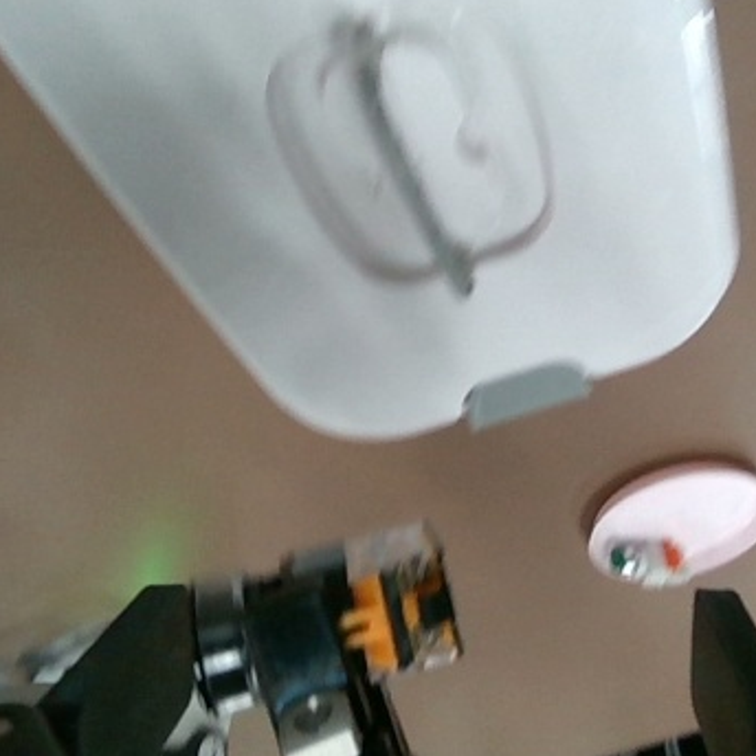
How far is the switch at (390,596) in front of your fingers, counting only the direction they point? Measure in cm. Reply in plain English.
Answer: The remaining forward travel before the fingers are even with the switch at (390,596) is 6.9 cm.
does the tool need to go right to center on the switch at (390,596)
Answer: no
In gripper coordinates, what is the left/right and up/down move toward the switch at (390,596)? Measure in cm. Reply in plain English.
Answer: The in-plane displacement from the gripper axis to the switch at (390,596) amounts to 1.9 cm left and 2.2 cm down.
